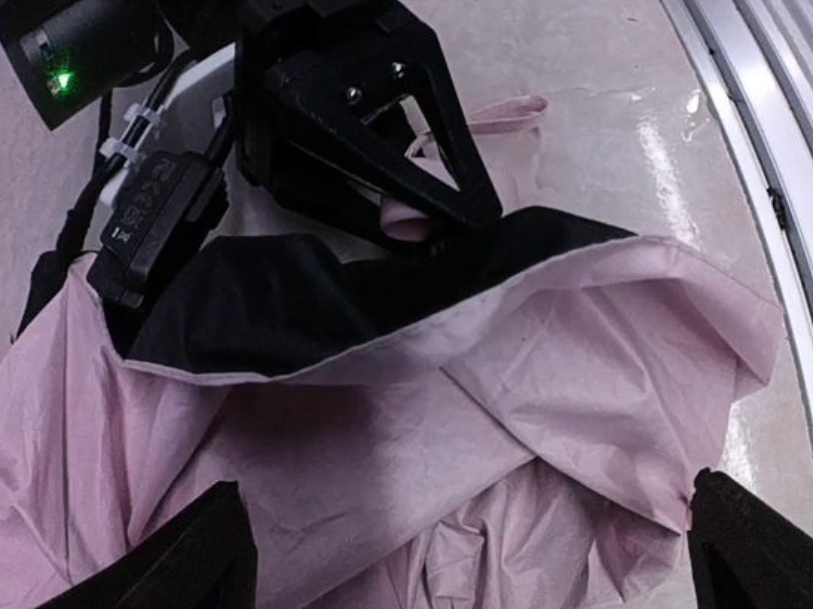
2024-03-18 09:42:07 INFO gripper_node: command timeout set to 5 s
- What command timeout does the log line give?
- The command timeout is set to 5 s.
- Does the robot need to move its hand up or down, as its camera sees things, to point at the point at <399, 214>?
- up
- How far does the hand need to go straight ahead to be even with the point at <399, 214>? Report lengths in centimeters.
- around 10.5 centimeters
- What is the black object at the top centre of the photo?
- It is a robotic gripper or arm part with an open, triangular frame.
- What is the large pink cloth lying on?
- The pink cloth is lying on a pale, shiny surface.
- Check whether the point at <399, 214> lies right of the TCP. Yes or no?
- no
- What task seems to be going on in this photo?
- Handling a piece of fabric
